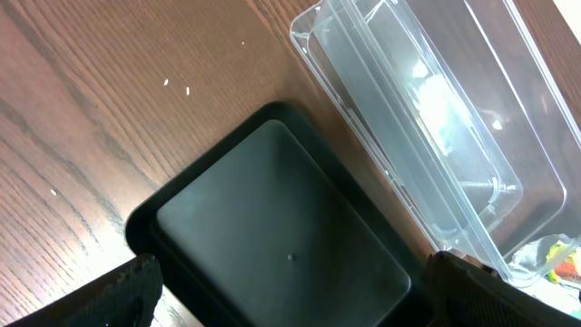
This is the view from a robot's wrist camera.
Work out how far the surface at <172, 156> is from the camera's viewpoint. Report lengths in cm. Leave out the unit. 28.9
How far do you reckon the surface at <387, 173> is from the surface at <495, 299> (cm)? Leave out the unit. 27.8
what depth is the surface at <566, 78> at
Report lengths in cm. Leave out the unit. 39.4
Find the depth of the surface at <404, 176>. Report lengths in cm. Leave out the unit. 32.9
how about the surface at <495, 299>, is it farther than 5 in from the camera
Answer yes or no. no
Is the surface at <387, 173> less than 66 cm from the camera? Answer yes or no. yes
